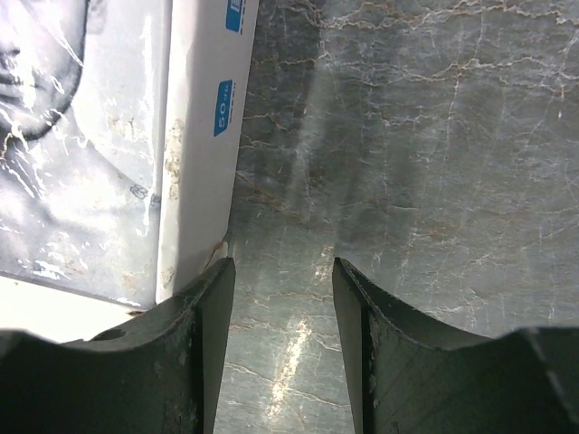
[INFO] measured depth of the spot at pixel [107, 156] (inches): 4
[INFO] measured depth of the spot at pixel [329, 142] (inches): 5
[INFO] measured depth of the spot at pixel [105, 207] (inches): 4
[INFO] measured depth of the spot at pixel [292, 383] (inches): 8
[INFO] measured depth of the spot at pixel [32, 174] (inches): 4
